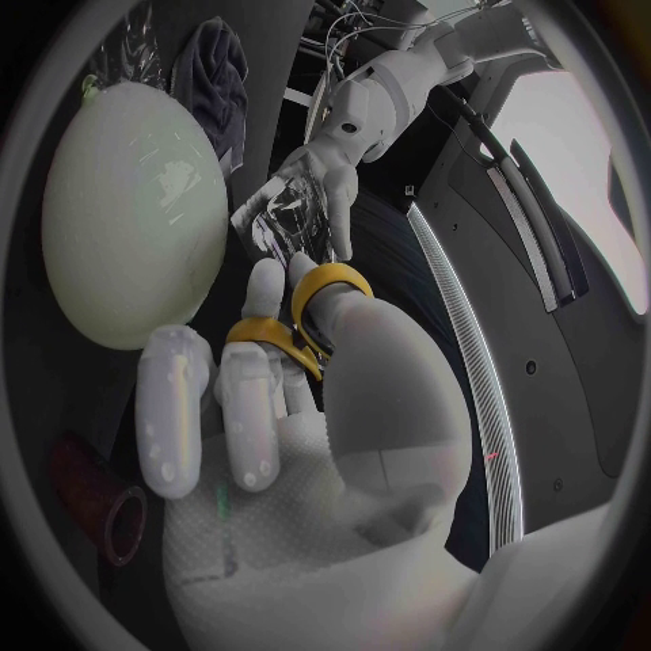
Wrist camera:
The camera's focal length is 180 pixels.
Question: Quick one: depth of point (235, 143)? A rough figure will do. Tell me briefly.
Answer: It's about 29 cm away.

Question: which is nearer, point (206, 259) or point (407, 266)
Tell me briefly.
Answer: Point (206, 259), I think.

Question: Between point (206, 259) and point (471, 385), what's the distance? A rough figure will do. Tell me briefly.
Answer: That's roughly 162 cm.

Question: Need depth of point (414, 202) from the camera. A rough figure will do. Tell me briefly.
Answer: It's roughly 232 cm from the lens.

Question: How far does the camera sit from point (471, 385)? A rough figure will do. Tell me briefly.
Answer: It's roughly 109 cm from the lens.

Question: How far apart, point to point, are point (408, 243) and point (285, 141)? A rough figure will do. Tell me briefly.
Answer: Looks like 190 cm.

